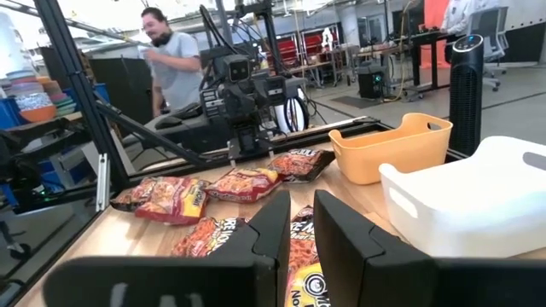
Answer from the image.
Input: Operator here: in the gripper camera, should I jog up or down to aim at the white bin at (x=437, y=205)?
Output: down
